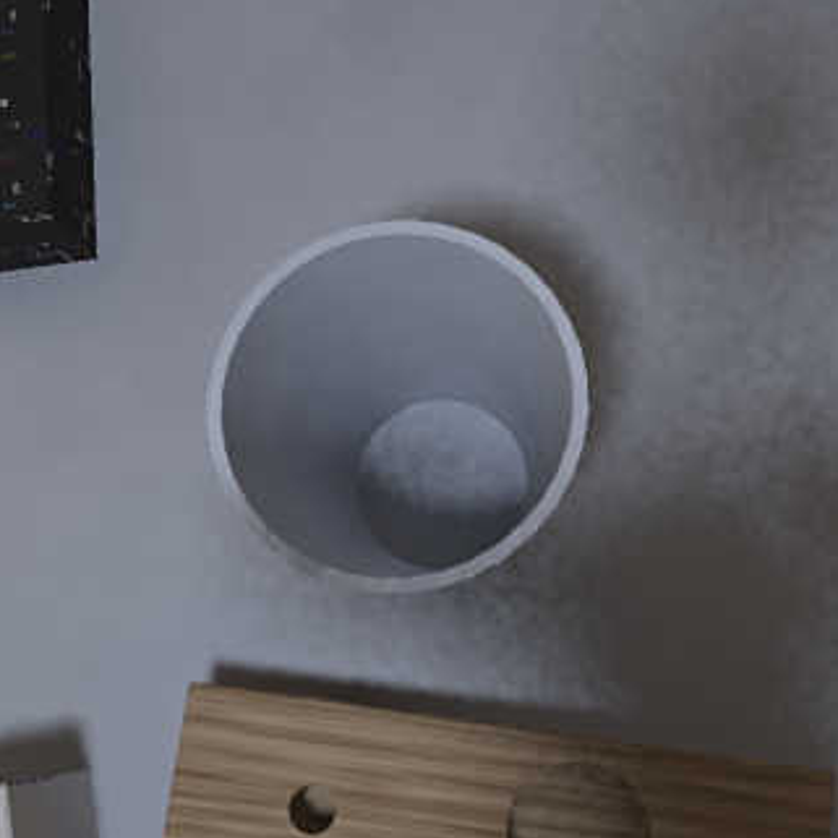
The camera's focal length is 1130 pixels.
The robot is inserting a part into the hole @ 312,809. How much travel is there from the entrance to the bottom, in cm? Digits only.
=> 1.8
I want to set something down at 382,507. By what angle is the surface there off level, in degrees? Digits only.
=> 0
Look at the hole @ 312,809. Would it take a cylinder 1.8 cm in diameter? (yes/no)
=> No
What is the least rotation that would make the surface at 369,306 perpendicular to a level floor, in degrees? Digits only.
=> 7
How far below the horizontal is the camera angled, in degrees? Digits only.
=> 75
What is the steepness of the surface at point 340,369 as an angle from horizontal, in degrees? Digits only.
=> 83
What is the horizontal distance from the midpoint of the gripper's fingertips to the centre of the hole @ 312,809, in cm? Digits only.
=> 5.7
